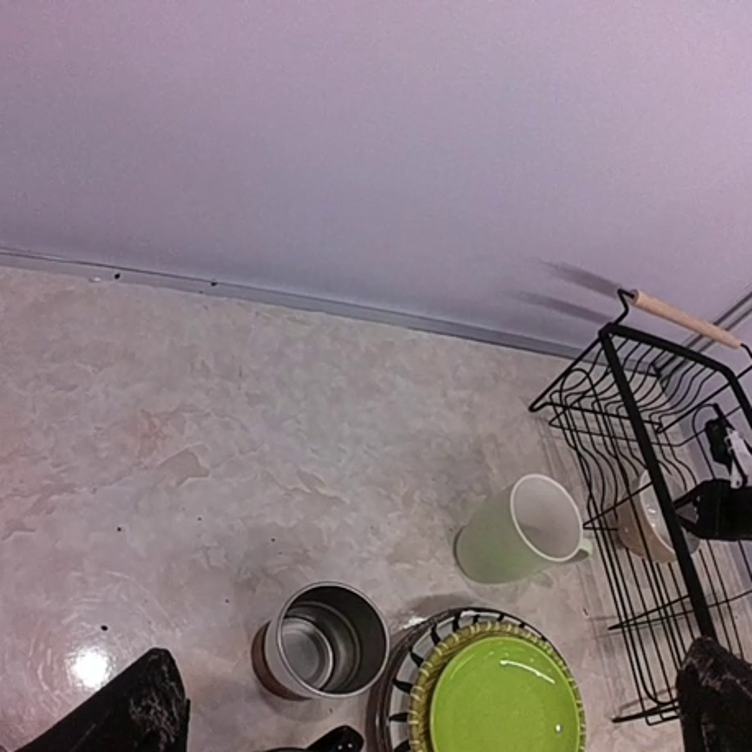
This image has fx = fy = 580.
[request] Pushed sideways the short way to the frame's border, which border does the rack located at 629,406 hit, left or right?
[reply] right
[request] If the image were mirrored left to right before planning, on which side, right or left, would the pale mug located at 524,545 appear?
[reply] left
[request] Sorting the image centre and the green plate located at 506,701 by x ascending, which comes first, the centre or the object?
[reply] the centre
